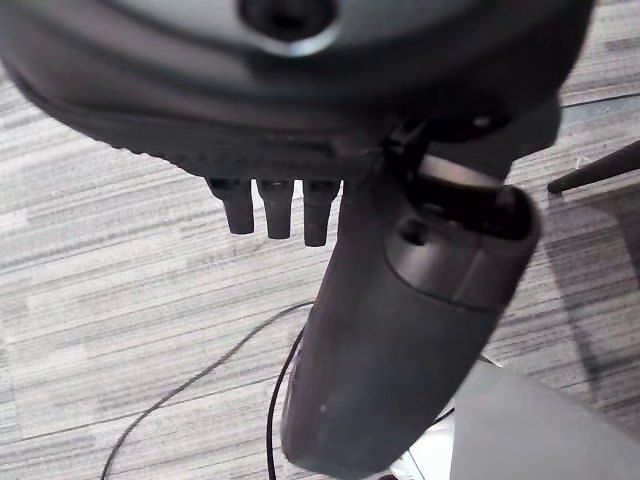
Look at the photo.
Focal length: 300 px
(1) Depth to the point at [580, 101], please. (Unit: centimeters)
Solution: 58.3 centimeters
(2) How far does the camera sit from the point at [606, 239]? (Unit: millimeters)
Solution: 555 millimeters
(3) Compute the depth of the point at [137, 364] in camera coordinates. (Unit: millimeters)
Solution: 551 millimeters
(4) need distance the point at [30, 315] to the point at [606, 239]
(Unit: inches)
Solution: 43.1 inches
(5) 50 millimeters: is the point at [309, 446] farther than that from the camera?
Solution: yep
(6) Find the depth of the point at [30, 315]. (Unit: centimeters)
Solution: 56.5 centimeters
